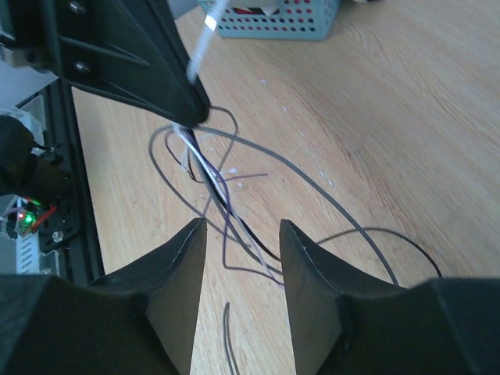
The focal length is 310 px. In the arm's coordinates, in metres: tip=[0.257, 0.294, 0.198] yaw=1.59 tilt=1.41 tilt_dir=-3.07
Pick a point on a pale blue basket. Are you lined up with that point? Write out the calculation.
Pale blue basket: pixel (302, 19)
Spot straight below the gripper: (310, 298)
Offset right in the image ~ 0.034 m (measured parallel to the ground, though from here the point appears left of the landing spot)
Offset up in the image ~ 0.367 m
Image right, in the arm's axes = (cos(yaw), sin(yaw)) = (cos(1.59), sin(1.59)) = (-0.019, 1.000)
Image up, in the arm's axes = (-sin(yaw), cos(yaw)) = (-1.000, -0.019)
Move = offset right * image right + offset up * image up = 0.034 * (-0.019, 1.000) + 0.367 * (-1.000, -0.019) = (-0.368, 0.027) m
New position = tip + move = (0.257, 0.294) + (-0.368, 0.027) = (-0.111, 0.321) m
Length of the move = sqrt((-0.368)**2 + 0.027**2) = 0.369 m
Lined up (within 0.02 m)? 0.369 >= 0.02, so no
